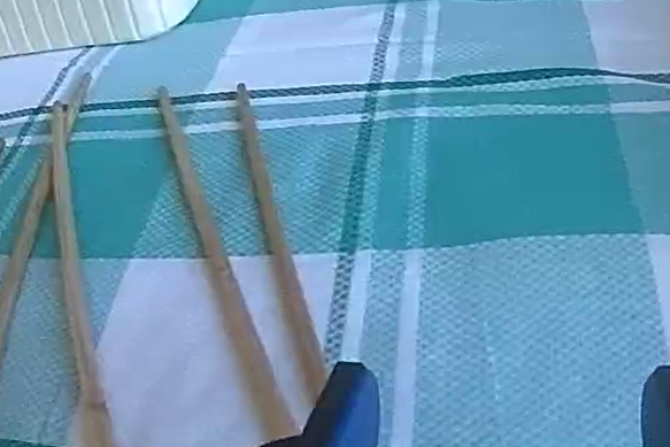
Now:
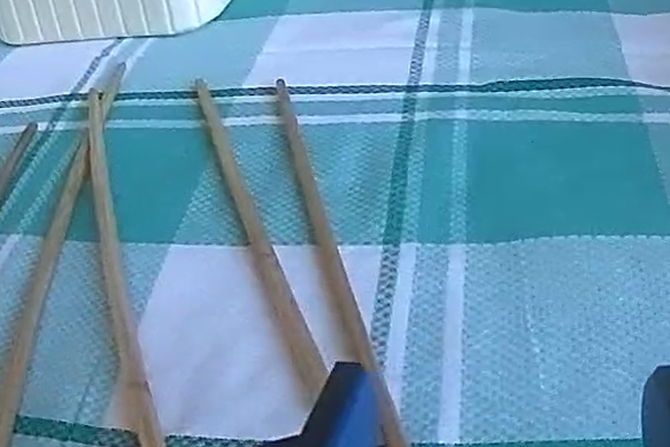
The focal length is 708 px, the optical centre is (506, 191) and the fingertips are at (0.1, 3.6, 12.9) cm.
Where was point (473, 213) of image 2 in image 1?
[431, 216]
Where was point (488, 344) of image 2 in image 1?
[443, 354]
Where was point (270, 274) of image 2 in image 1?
[226, 286]
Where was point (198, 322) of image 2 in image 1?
[156, 337]
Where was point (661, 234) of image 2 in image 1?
[625, 232]
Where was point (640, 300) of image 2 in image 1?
[601, 304]
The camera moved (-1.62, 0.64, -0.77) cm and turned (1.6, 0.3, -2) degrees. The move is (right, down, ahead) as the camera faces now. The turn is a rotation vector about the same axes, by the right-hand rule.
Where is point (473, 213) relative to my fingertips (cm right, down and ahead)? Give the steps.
Match in image 1: (431, 216)
Lens distortion: small
Without the rotation = (431, 216) rotated by (-1.6, -0.3, 2) degrees = (426, 233)
Shift in x = 426 - 473 = -47 px
Pixels from centre = 426 - 506 = -80 px
Depth = (focal length * move right - pixels from centre * move ahead) / shift = (708 * (-1.62) - (-80) * (-0.77)) / (-47) = (-1146.96 - 61.6) / (-47) = -1208.56 / (-47) = 25.7 cm
Right of the camera = (x - centre x) * depth / focal length = (473 - 506) * 25.7 / 708 = -1.2 cm
Down from the camera = (y - centre y) * depth / focal length = (213 - 191) * 25.7 / 708 = 0.8 cm
Offset = (right, down, depth) - fingertips = (-1.2, 0.8, 25.7) - (0.1, 3.6, 12.9) = (-1.3, -2.8, 12.8) cm
Would closing now pinch that exact spot? no
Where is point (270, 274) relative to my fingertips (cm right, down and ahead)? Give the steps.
Match in image 1: (226, 286)
Lens distortion: too large to triangulate
Estimated depth: about 21.8 cm
Right of the camera: about -7.6 cm
Down from the camera: about 2.7 cm
Offset = (right, down, depth) - fingertips = (-7.6, 2.7, 21.8) - (0.1, 3.6, 12.9) = (-7.7, -0.9, 8.9) cm
Would closing now pinch that exact spot? no
